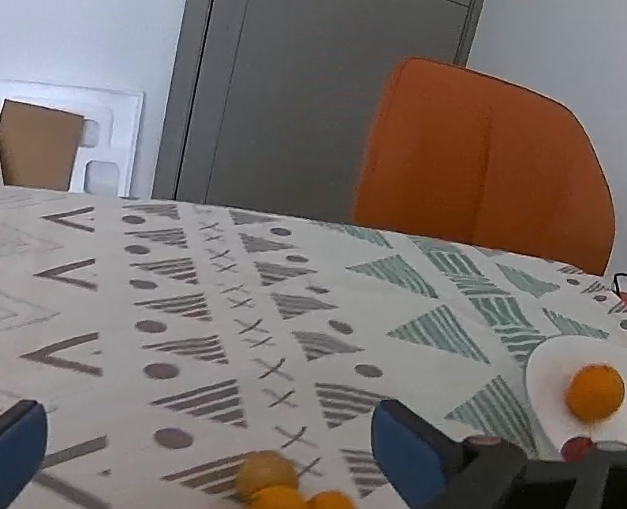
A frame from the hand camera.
**Question:** How far off is pixel (610, 73) from whoever took this picture? (Unit: cm)
**Answer:** 120.2 centimeters

**Question:** is pixel (550, 4) nearer to camera compared to the orange chair at (487, 154)
**Answer:** no

**Question:** what is distance of pixel (549, 203) to the camera
(Unit: cm)
**Answer:** 89.2 centimeters

**Question:** I wonder if pixel (135, 439) is further away from the camera than pixel (382, 225).
**Answer:** no

**Question:** Is pixel (349, 251) more in the foreground than pixel (267, 305)?
**Answer:** no

**Question:** Now find how far the orange chair at (487, 154) is from pixel (549, 203). (Unit: cm)
**Answer:** 13.3 centimeters

